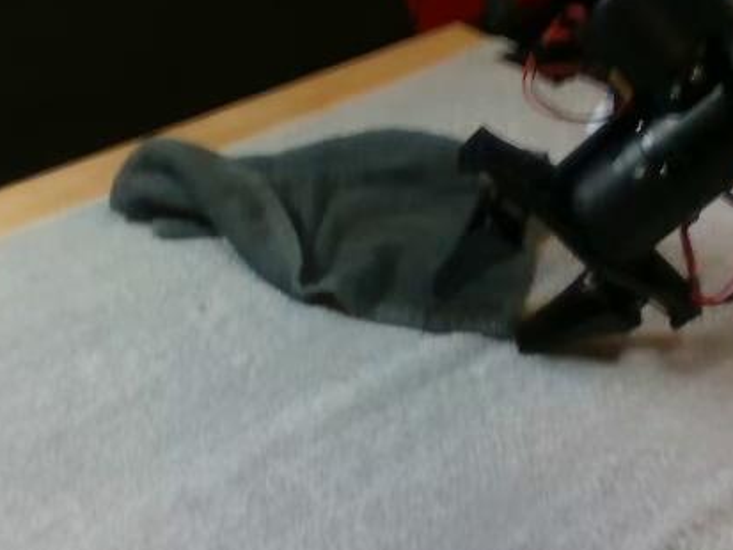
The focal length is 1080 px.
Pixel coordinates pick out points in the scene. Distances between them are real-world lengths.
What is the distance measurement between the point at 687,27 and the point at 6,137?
0.744 m

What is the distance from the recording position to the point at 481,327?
2.003 feet

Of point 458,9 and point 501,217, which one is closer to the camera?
point 501,217

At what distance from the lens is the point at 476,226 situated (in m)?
0.572

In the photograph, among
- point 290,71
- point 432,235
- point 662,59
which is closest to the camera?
point 662,59

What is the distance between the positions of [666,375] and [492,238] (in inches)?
4.82

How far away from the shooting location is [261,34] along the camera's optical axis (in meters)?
1.159

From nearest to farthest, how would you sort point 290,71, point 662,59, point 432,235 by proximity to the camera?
point 662,59
point 432,235
point 290,71

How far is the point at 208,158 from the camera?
701mm

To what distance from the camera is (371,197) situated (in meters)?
0.710

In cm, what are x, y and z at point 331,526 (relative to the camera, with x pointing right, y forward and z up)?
(-1.6, 49.4, -11.6)

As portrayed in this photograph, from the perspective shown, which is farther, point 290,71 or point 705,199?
point 290,71

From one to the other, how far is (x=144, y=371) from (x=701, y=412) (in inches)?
11.55

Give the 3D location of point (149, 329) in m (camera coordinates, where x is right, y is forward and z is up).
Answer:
(-0.122, 0.606, -0.030)

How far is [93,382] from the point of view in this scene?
0.569 metres

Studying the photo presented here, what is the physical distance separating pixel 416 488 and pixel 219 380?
0.127m

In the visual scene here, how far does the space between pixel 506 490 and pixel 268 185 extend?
278mm

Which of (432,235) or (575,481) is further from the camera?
(432,235)

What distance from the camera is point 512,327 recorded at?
24.00 inches

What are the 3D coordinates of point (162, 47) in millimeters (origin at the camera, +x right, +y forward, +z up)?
(-205, 1099, 228)

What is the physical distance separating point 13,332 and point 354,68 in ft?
1.295

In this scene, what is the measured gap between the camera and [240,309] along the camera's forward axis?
0.621m

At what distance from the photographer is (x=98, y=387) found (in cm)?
56.7
